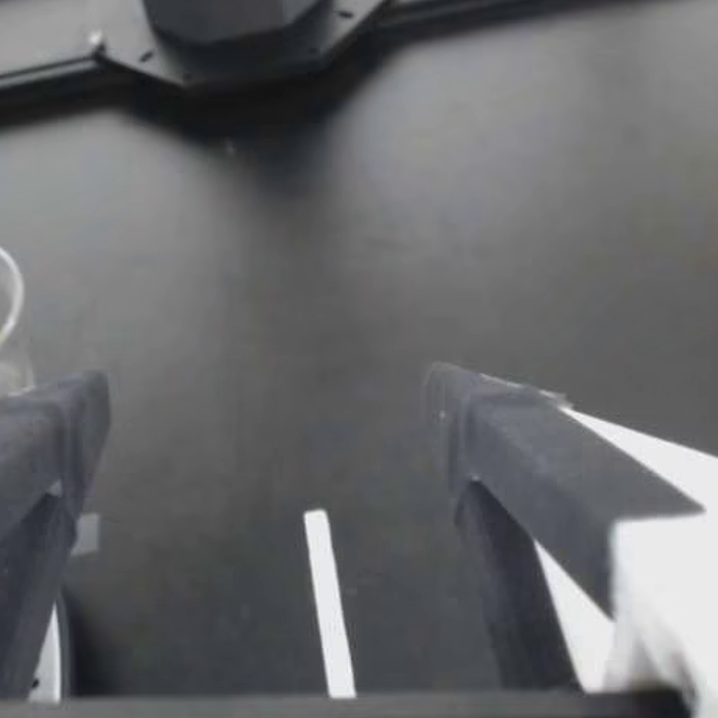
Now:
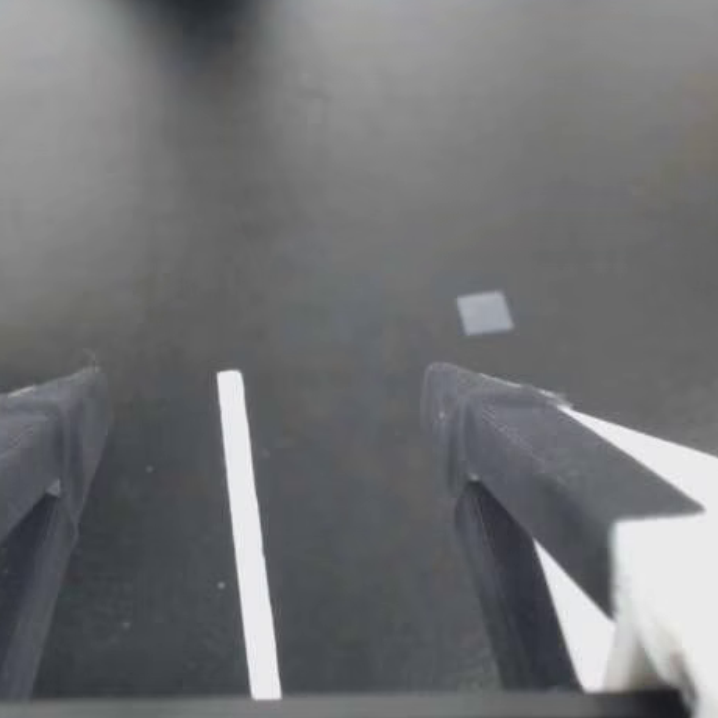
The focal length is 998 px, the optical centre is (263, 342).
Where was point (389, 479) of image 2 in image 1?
[469, 613]
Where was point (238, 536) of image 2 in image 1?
[329, 670]
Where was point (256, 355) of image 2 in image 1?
[340, 494]
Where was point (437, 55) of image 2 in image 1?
[497, 202]
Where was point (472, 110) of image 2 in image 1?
[531, 253]
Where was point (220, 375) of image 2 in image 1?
[307, 515]
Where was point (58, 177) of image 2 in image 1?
[152, 330]
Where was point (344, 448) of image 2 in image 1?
[425, 583]
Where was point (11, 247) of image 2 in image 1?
[112, 397]
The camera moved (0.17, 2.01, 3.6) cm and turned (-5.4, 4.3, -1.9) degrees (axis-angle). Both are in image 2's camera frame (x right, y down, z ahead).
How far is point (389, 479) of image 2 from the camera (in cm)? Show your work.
In image 1: (469, 613)
Lens distortion: small
With the camera's turn undone = (469, 613) rotated by (5.4, -4.3, 1.9) degrees = (381, 517)
Shift in y = 517 - 479 = 38 px
Pixels from centre = 517 - 342 = 175 px
Depth = (focal length * move down - pixels from centre * move ahead) / shift = (998 * 2.01 - 175 * 3.6) / 38 = (2005.98 - 630) / 38 = 1375.98 / 38 = 36.2 cm
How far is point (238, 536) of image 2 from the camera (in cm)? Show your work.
In image 1: (329, 670)
Lens distortion: small
With the camera's turn undone = (329, 670) rotated by (5.4, -4.3, 1.9) degrees = (244, 569)
Shift in y = 569 - 536 = 33 px
Pixels from centre = 569 - 342 = 227 px
Depth = (focal length * move down - pixels from centre * move ahead) / shift = (998 * 2.01 - 227 * 3.6) / 33 = (2005.98 - 817.2) / 33 = 1188.78 / 33 = 36.0 cm
